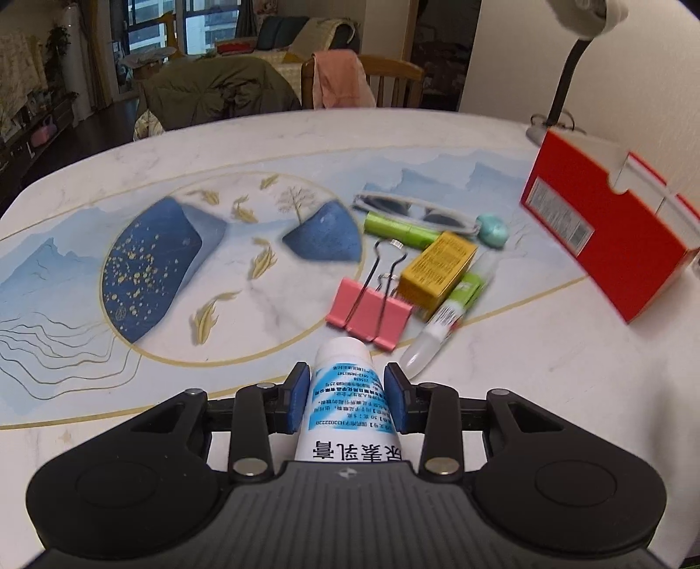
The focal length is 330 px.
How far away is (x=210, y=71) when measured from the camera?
884 mm

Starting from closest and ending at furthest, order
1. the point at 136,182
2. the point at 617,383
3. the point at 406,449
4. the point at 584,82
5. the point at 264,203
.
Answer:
the point at 406,449
the point at 617,383
the point at 264,203
the point at 136,182
the point at 584,82

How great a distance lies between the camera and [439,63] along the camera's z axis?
9.620ft

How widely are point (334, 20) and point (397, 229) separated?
203.1cm

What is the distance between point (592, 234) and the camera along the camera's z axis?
0.275m

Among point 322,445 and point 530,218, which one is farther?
point 530,218

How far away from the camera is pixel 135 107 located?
110.62 inches

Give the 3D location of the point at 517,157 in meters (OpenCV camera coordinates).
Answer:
(0.297, -0.234, 0.483)

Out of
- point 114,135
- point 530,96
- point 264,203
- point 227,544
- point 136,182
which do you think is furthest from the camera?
point 114,135

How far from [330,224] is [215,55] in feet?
11.497

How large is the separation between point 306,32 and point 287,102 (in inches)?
55.49

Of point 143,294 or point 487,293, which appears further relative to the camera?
point 487,293

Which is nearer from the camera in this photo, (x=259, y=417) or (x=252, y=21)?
(x=259, y=417)

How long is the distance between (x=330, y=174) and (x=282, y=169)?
5.8 cm

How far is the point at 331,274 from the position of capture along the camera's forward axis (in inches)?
10.25

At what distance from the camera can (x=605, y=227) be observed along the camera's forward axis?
10.07 inches

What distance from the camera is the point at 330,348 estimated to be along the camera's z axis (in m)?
0.159

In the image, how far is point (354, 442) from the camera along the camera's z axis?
95mm

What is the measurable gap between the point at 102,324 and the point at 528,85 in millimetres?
1175

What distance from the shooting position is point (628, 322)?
0.812 ft

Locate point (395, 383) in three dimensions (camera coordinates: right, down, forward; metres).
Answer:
(0.018, 0.035, 0.120)

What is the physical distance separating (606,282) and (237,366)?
357 mm

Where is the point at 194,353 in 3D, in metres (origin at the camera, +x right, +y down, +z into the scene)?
(-0.103, 0.042, 0.203)
